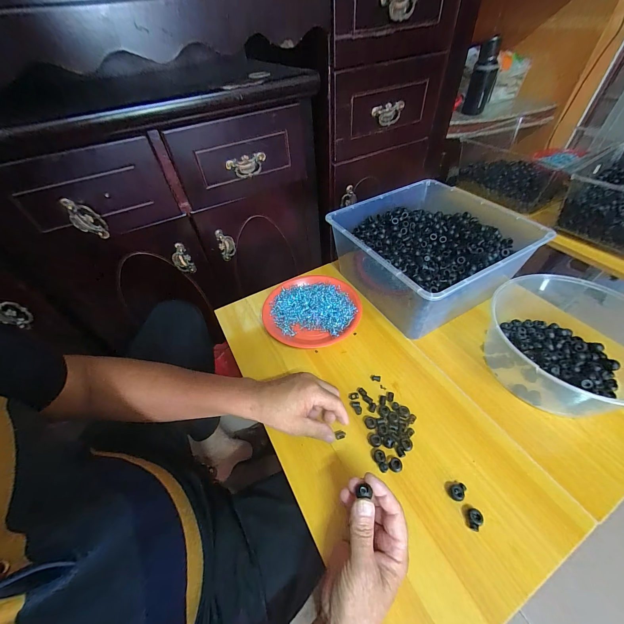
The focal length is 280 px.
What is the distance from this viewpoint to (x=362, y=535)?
27.1cm

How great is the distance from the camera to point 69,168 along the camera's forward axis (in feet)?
1.564

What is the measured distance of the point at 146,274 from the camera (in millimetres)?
714

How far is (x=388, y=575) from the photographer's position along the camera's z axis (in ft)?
0.860

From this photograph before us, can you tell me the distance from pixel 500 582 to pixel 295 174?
2.565 feet

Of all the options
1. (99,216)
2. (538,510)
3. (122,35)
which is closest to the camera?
(538,510)

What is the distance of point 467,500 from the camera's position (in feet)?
1.134

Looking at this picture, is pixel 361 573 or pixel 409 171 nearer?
pixel 361 573

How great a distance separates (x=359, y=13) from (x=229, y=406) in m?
0.810

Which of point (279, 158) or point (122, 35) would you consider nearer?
point (122, 35)

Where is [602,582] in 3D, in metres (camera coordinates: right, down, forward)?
(0.705, 0.656, 0.668)

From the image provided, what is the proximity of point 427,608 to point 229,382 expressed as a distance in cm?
33.2

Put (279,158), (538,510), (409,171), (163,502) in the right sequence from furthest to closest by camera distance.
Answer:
(409,171) > (279,158) > (538,510) > (163,502)

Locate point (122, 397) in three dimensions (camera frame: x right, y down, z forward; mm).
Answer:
(-240, 108, 348)

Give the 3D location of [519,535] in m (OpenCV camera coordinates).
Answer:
(0.241, 0.260, 0.321)

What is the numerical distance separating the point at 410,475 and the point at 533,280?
392mm

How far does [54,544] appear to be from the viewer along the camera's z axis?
0.181 meters

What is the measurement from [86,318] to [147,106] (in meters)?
0.490

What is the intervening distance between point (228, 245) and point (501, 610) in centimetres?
78.0

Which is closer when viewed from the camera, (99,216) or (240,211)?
(99,216)

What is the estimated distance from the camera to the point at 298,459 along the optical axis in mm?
396

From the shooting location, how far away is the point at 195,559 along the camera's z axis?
0.305 m

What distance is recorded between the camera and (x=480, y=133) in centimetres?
125.6
